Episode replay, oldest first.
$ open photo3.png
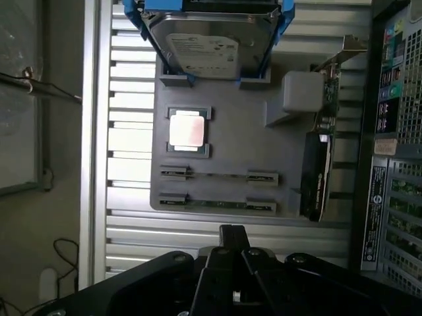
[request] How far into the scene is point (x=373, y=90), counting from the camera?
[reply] 12.1 inches.
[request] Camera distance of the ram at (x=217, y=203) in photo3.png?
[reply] 13.3 inches.
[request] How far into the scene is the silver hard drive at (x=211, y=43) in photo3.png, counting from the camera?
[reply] 8.7 inches.
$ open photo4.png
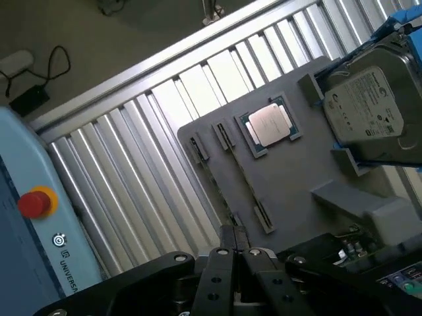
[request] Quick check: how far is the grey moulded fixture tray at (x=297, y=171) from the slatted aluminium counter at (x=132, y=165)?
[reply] 8.3 inches.
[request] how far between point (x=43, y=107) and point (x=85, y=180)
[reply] 44.1 inches.
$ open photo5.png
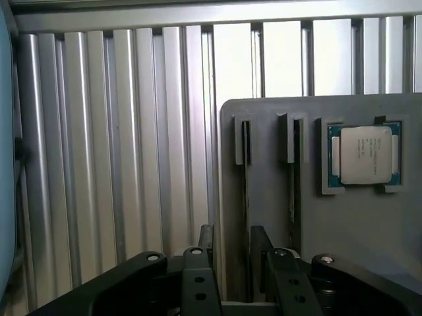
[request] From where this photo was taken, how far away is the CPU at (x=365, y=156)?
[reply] 7.5 inches.
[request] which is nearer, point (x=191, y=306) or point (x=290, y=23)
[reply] Point (x=191, y=306).
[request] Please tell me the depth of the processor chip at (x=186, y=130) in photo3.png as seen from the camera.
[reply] 12.6 inches.
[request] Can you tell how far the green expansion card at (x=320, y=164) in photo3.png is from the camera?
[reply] 10.0 inches.
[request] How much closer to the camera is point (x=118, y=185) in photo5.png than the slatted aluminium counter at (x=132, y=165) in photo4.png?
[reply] 4.8 inches.
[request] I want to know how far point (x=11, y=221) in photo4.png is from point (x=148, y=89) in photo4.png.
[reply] 9.1 inches.
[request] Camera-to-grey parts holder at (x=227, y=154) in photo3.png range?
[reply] 13.1 inches.
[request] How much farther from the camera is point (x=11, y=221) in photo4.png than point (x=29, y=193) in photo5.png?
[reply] 3.5 inches.
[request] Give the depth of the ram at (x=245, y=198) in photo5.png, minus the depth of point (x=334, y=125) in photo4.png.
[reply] -3.8 inches.
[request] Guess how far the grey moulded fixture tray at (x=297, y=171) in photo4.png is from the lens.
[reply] 12.6 inches.
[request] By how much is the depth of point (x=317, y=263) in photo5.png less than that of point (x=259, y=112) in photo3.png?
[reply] 8.9 inches.
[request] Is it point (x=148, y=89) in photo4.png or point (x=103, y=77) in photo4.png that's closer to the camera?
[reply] Point (x=148, y=89) in photo4.png.
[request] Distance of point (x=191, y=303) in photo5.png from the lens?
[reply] 2.9 inches.
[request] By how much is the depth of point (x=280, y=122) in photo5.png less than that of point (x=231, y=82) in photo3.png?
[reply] 4.9 inches.
